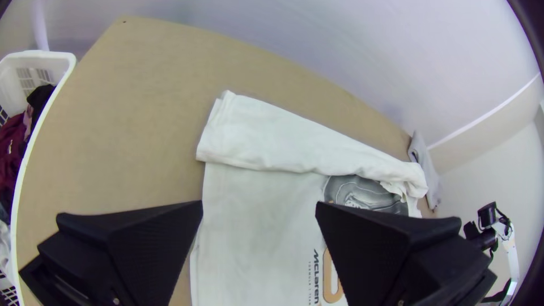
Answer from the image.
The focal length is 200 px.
How far away does pixel [392, 65] sit from the point where this was shot? No need to be exact. Tell me briefly.
Answer: Measured from the camera, pixel [392, 65] is 44 cm away.
What depth would a depth sensor at the camera report for pixel [412, 117]? No need to be exact. Tell me briefly.
Answer: From where the picture was taken, pixel [412, 117] is about 64 cm away.
I need to know: is pixel [229, 285] over 10 cm from the camera? Return a boolean.
Answer: true
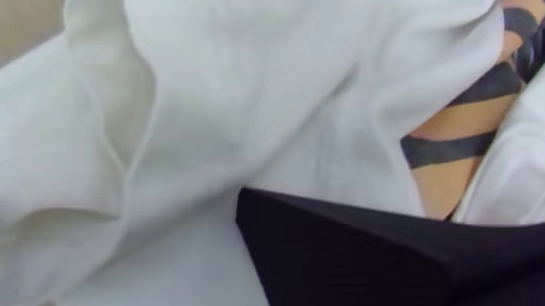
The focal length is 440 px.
How far away does pixel [66, 159] sit from the point where this was shot? No need to be exact. Tell me briefly.
Answer: Measured from the camera, pixel [66, 159] is 11 cm away.
What depth would a depth sensor at the camera report for pixel [376, 183]? No need to be exact. Tell me briefly.
Answer: From where the picture was taken, pixel [376, 183] is about 15 cm away.
I need to know: is pixel [326, 179] over 30 cm from the camera? Return a boolean.
Answer: false
